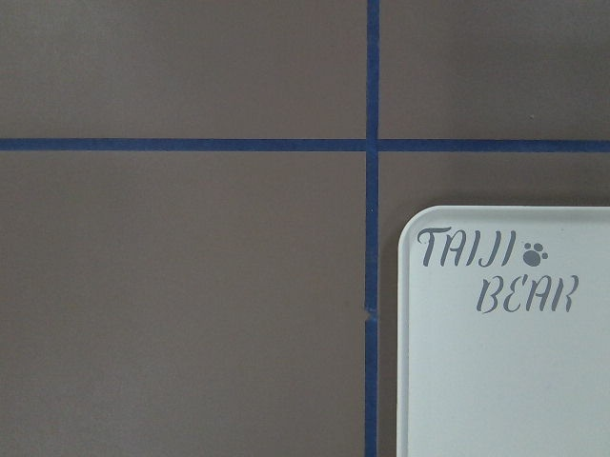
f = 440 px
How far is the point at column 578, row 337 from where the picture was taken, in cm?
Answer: ~35.4 centimetres
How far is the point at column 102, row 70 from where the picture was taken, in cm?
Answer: ~35.6 centimetres
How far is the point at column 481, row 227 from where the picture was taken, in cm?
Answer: ~35.2 centimetres
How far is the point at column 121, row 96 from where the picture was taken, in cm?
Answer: ~35.6 centimetres
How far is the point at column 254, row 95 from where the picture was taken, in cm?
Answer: ~35.5 centimetres
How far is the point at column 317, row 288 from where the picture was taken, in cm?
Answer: ~35.7 centimetres
